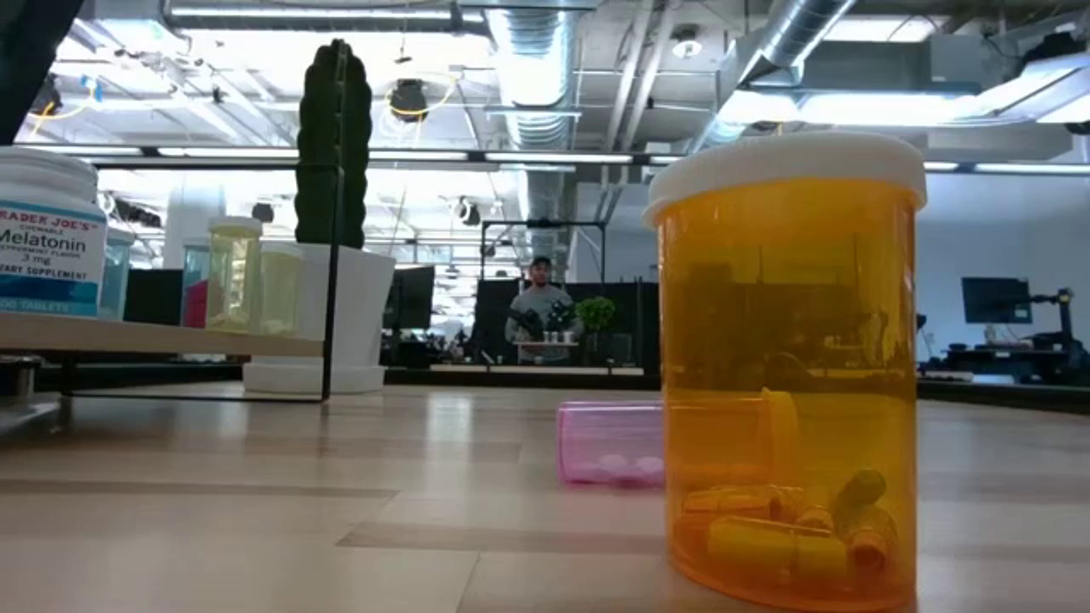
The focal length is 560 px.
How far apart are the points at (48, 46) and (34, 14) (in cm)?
2.4
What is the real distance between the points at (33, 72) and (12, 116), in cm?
3.5
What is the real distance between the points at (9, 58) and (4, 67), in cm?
0.7
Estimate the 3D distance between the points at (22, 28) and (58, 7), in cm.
3.3
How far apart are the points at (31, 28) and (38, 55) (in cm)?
1.9
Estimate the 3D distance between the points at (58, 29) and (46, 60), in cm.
2.4
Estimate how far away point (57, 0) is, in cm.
40.1
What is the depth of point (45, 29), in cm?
40.0
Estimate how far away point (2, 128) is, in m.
0.395
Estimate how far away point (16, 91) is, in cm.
39.5
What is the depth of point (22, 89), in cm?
40.0
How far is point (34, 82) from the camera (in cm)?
40.7
